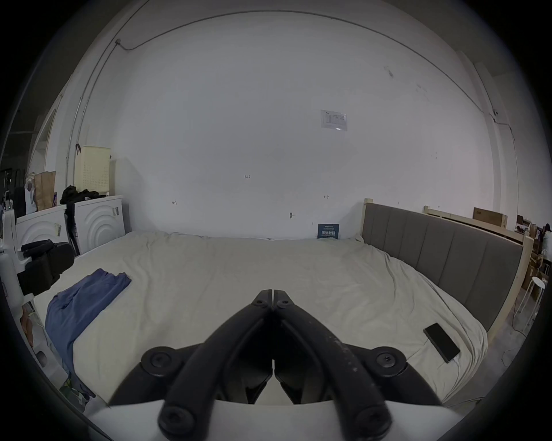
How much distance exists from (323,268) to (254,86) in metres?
1.413

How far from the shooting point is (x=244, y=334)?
6.2 cm

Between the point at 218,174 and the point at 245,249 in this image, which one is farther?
the point at 218,174

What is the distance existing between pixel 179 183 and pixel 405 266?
161.5cm

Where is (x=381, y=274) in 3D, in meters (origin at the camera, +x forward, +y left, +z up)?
(0.623, -0.485, -0.246)

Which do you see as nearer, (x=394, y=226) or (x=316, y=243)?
(x=394, y=226)

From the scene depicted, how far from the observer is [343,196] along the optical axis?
121.3 centimetres

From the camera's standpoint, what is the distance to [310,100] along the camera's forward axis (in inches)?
41.70

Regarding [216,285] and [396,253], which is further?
[396,253]

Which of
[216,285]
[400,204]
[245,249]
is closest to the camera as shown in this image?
[216,285]

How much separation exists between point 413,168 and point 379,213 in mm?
825

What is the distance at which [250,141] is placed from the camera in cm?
112.8

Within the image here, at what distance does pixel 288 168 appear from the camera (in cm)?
117.1

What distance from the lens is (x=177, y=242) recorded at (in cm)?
98.2

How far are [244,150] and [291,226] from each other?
68.6 cm

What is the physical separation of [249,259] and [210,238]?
0.470m

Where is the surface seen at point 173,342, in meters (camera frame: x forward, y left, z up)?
(0.283, 0.261, -0.309)

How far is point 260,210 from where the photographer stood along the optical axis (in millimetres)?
1226

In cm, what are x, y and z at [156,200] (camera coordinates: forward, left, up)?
(119.8, 106.4, 18.6)

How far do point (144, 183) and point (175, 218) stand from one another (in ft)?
1.611

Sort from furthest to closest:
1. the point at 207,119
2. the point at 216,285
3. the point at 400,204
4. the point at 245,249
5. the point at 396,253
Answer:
the point at 400,204, the point at 207,119, the point at 245,249, the point at 396,253, the point at 216,285

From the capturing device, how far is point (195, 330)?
34.1 centimetres

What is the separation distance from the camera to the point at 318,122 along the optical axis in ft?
3.611
